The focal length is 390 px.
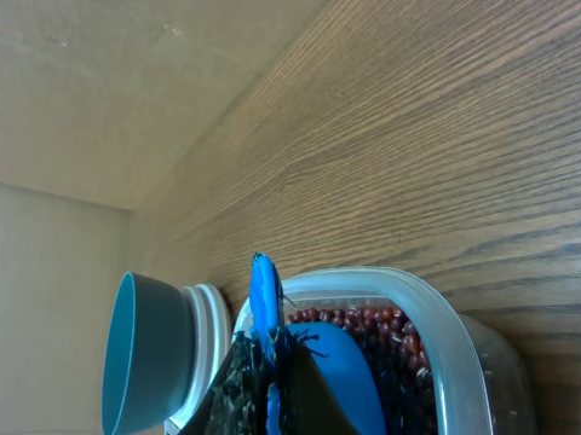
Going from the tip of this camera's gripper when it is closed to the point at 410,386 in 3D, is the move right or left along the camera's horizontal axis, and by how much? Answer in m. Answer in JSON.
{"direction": "right", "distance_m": 0.048}

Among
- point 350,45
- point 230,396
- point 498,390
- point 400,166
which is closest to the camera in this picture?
point 230,396

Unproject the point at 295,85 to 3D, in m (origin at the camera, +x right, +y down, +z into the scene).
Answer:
(0.005, -0.135, 0.399)

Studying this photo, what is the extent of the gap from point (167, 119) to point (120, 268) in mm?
687

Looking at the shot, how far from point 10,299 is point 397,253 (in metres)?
1.108

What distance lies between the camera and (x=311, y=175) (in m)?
0.341

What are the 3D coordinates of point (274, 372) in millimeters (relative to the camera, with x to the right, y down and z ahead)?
(-3, 30, 77)

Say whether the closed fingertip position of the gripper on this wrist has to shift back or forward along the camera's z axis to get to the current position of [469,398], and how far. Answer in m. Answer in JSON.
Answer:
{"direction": "forward", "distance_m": 0.018}

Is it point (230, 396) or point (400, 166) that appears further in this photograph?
point (400, 166)

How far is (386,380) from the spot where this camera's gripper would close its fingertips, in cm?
7.9

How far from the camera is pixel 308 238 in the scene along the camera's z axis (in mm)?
328

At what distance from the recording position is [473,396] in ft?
0.372

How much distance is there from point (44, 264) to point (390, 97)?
108.2 centimetres

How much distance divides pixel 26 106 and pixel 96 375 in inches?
31.92

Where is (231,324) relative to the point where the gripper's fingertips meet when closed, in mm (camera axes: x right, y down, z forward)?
(-61, 81, 327)

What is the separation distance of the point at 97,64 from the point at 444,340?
0.530 meters

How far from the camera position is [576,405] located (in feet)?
0.489

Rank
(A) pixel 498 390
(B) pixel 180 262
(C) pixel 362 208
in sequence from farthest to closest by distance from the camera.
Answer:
1. (B) pixel 180 262
2. (C) pixel 362 208
3. (A) pixel 498 390

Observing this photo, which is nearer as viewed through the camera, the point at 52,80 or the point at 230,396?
the point at 230,396

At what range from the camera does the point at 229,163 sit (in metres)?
0.525

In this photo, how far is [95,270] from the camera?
1.118 meters

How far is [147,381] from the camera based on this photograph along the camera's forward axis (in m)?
0.349

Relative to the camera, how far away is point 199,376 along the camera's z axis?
1.258ft

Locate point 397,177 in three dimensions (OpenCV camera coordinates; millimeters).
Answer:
(68, -26, 253)

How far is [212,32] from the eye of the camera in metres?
0.430

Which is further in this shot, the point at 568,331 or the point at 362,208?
the point at 362,208

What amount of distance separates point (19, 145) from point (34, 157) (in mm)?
59
